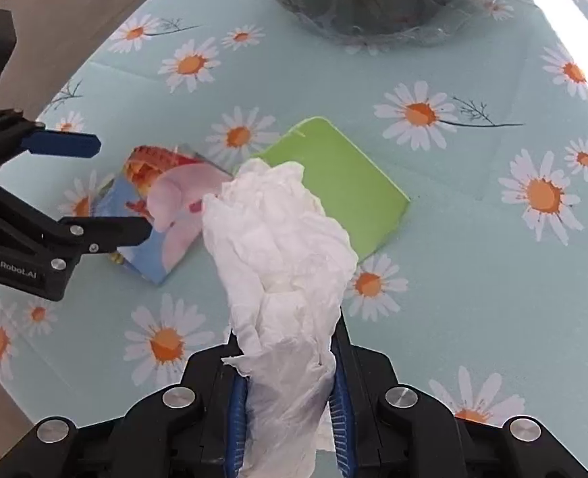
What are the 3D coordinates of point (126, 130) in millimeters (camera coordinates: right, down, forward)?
(-141, -90, 322)

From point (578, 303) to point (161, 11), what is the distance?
1.527 feet

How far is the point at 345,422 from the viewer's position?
7.6cm

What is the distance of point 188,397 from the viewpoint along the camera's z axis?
0.077 m

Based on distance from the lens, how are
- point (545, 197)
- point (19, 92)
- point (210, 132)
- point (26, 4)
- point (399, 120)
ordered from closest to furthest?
1. point (545, 197)
2. point (399, 120)
3. point (210, 132)
4. point (26, 4)
5. point (19, 92)

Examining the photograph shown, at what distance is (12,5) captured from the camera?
416 millimetres

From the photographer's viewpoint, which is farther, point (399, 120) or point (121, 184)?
point (399, 120)

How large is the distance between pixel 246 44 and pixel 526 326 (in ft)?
1.024

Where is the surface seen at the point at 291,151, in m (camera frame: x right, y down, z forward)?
(-0.001, -0.053, 0.248)

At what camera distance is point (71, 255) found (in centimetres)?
17.5

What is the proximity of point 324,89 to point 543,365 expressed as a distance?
0.245 m

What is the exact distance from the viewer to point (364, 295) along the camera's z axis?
23.8 centimetres

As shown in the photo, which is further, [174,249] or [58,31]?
[58,31]

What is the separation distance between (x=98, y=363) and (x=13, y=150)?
151mm

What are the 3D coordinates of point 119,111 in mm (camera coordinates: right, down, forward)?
(-155, -112, 333)

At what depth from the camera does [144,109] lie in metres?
0.328

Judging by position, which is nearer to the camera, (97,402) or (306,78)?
(97,402)

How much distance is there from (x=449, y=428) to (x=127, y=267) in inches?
9.66

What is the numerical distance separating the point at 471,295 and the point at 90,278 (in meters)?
0.253

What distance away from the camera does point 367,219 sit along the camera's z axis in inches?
9.39

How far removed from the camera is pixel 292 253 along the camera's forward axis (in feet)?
0.329

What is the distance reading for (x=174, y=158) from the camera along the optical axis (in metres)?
0.246

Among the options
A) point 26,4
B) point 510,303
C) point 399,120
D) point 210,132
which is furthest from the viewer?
point 26,4
